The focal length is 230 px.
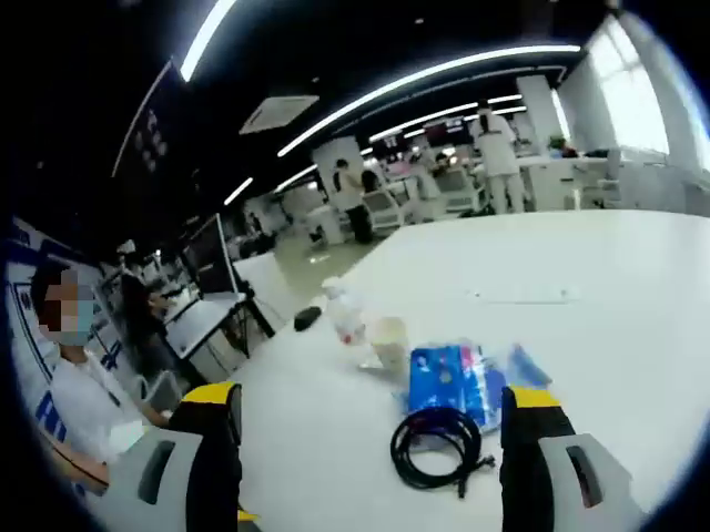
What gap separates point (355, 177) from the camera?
9.719 feet

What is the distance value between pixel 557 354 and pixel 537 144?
18.562ft

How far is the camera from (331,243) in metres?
4.351

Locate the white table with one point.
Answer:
(577,355)

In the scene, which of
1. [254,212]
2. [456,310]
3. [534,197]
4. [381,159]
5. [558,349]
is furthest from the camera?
[254,212]

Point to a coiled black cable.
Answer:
[437, 446]

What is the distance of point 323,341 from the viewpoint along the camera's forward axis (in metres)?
0.539

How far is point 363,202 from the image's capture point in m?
2.855

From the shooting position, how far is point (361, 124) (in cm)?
475.7

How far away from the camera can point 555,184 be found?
6.634ft

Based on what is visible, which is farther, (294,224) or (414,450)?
(294,224)

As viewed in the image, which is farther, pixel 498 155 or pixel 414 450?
pixel 498 155

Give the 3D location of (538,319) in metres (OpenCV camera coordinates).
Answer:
(0.314, 0.078, 0.340)

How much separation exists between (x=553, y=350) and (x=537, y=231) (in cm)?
52.1

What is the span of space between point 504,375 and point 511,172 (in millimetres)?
2537

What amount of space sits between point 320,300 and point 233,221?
15.622ft

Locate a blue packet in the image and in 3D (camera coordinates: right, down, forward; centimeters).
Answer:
[449, 376], at (10.8, 13.0, 27.3)

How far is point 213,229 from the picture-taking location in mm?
548

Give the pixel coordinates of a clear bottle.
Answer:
(344, 315)

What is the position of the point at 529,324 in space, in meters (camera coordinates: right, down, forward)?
(0.294, 0.085, 0.343)

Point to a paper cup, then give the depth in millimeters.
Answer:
(388, 338), 355 millimeters

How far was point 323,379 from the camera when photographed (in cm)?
42.3
